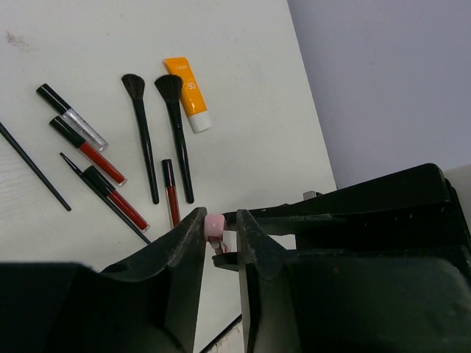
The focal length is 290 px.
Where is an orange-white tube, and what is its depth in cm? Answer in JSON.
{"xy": [177, 65], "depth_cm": 42.6}
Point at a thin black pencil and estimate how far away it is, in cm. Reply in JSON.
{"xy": [30, 165], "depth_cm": 29.0}
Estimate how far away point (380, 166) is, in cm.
72.9
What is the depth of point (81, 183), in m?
0.324
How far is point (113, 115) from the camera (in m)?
0.361
